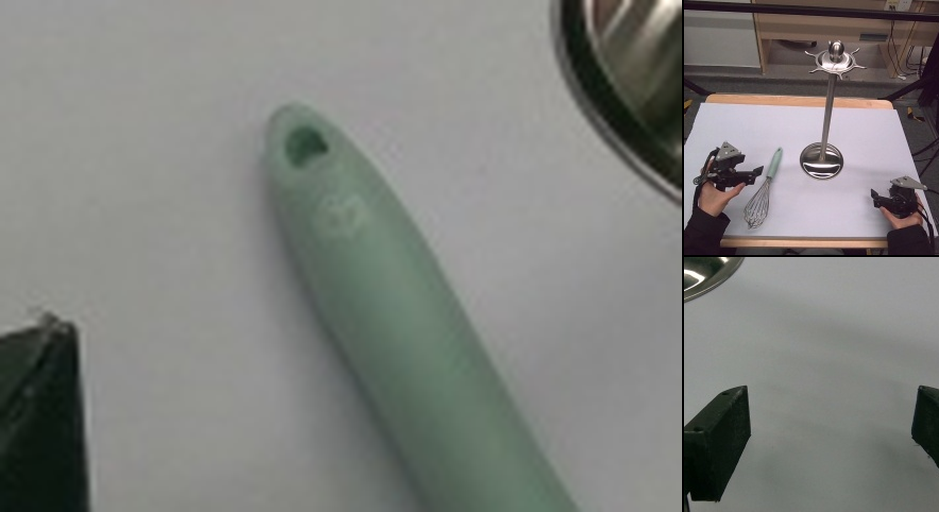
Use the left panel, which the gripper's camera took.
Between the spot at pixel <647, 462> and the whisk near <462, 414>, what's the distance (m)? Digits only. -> 0.048
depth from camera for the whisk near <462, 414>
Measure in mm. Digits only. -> 198
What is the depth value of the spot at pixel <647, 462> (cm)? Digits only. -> 22.3
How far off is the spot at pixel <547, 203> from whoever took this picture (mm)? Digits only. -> 263
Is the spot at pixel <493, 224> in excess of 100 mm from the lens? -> Yes
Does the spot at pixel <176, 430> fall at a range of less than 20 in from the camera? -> Yes
